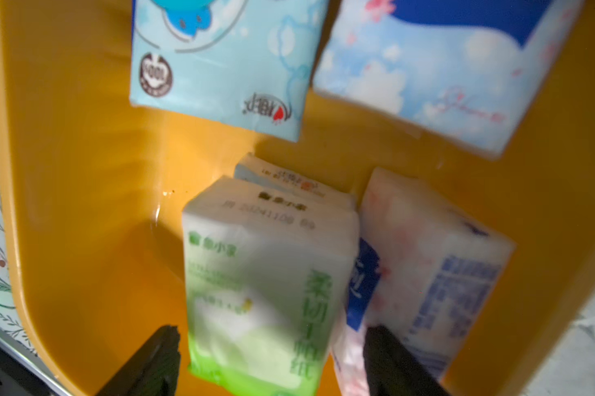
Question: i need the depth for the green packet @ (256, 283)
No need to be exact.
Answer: 9 centimeters or so.

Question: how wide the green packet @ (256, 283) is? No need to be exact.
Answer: Looks like 5 centimeters.

